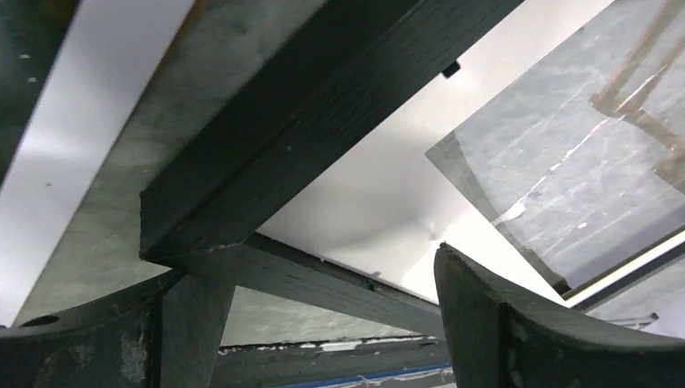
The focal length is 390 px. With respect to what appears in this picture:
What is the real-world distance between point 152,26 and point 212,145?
0.031 meters

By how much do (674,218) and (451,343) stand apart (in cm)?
28.0

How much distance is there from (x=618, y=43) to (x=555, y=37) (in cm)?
3.2

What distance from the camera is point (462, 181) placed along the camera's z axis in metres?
0.168

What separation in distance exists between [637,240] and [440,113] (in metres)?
0.268

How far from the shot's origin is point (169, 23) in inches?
3.43

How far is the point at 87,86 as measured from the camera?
0.297ft

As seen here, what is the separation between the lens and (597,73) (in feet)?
0.481

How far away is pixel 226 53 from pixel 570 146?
0.157m

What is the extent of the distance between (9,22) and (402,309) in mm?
184

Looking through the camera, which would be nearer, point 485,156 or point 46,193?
point 46,193

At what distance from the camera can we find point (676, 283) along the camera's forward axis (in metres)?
0.498

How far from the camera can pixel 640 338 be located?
2.36 inches

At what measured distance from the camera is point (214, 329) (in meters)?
0.125

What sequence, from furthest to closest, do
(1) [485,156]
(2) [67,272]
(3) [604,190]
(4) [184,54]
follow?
1. (3) [604,190]
2. (1) [485,156]
3. (2) [67,272]
4. (4) [184,54]

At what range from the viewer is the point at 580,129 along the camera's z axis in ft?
0.556

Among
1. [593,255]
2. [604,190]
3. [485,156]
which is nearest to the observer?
[485,156]

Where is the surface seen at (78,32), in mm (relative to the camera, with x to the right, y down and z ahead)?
(-55, -34, 83)

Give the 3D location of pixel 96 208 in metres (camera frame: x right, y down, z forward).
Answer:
(-0.074, 0.004, 0.116)

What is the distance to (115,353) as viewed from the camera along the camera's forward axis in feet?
0.240

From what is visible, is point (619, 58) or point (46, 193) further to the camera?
point (619, 58)

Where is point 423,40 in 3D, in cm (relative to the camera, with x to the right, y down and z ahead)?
(1.9, -3.5, 9.0)

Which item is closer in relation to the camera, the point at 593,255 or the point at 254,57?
the point at 254,57
